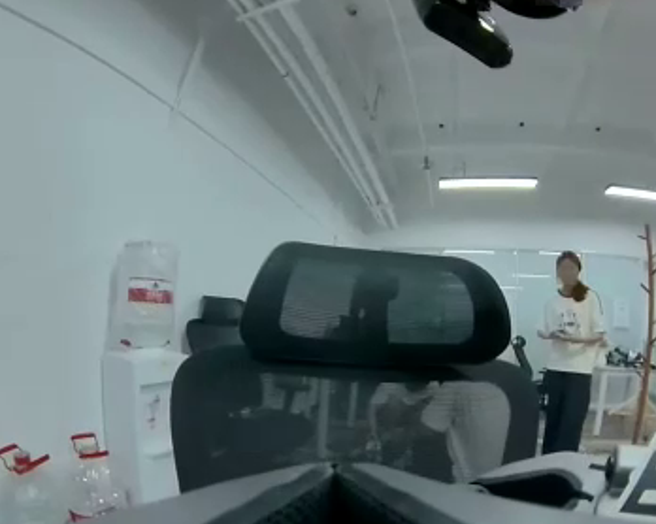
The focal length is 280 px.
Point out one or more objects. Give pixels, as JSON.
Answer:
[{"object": "person", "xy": [574, 345]}]

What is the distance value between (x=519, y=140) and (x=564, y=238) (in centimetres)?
154.3

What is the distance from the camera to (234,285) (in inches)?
70.57

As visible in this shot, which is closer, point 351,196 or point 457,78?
point 457,78

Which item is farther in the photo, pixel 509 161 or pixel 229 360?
pixel 509 161

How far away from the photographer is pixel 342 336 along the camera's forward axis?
34.1cm

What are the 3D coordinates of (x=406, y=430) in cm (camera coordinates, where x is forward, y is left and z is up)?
(32.1, -10.5, -21.7)

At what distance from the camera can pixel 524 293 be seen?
3.50 meters

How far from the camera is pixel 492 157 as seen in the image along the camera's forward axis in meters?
3.55

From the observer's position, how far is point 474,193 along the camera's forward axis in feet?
13.49

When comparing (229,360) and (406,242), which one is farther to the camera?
(406,242)

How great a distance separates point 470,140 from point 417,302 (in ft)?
12.49

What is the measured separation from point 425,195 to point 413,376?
442.6cm

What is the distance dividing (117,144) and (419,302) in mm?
1404

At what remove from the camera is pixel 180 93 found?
141.5cm

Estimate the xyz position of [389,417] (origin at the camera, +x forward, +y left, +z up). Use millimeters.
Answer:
(327, -81, -199)

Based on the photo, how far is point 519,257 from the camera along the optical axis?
3652mm

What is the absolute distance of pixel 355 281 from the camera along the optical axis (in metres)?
0.37
